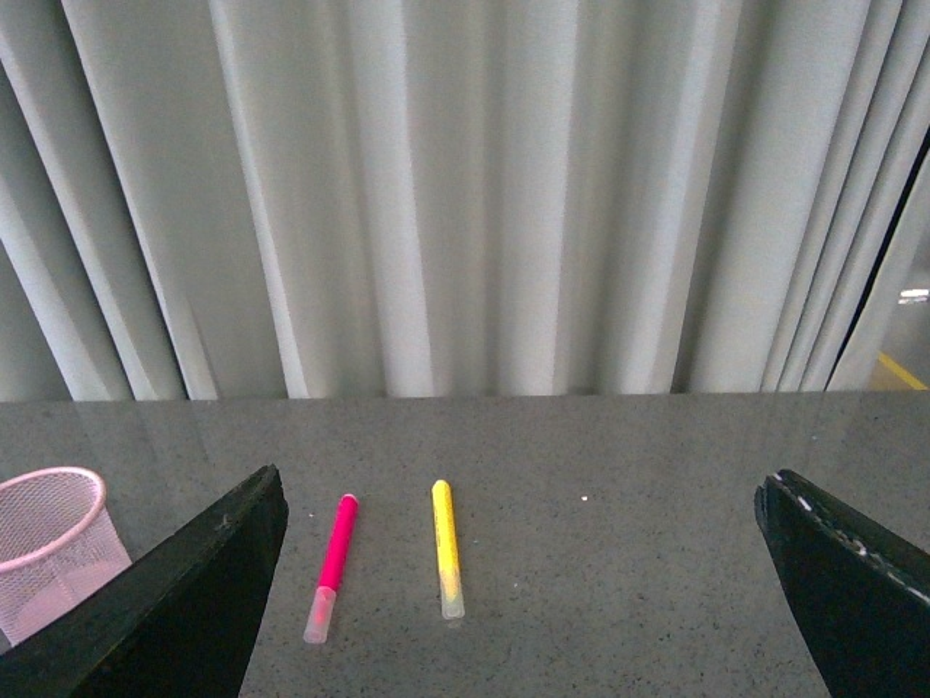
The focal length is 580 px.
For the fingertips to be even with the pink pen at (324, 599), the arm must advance 19.5 centimeters.
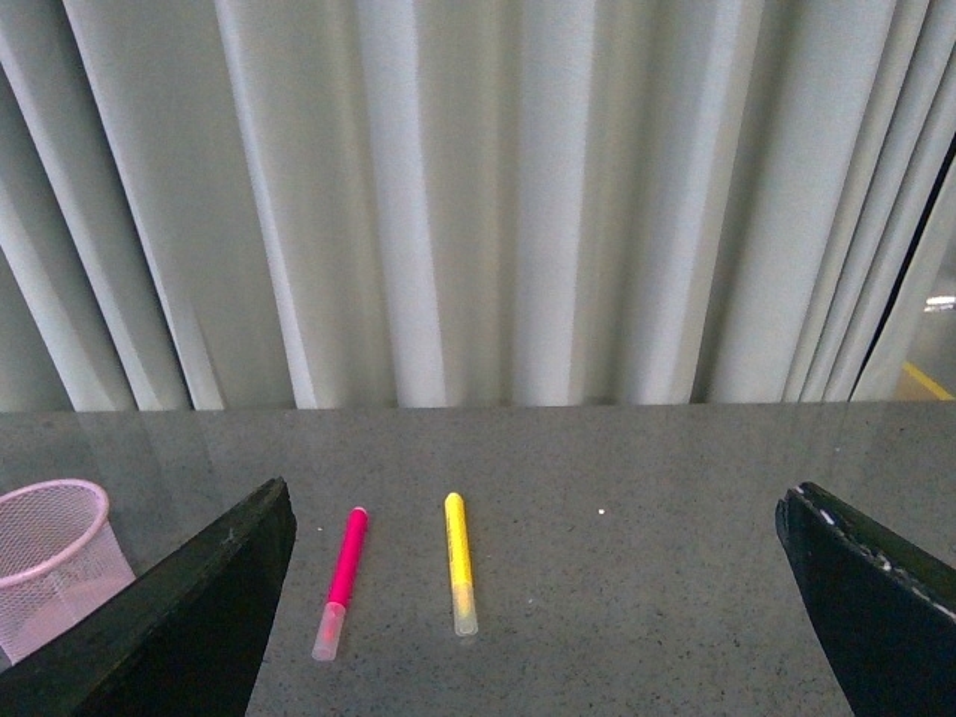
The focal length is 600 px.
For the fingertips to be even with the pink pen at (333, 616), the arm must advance 19.4 centimeters.
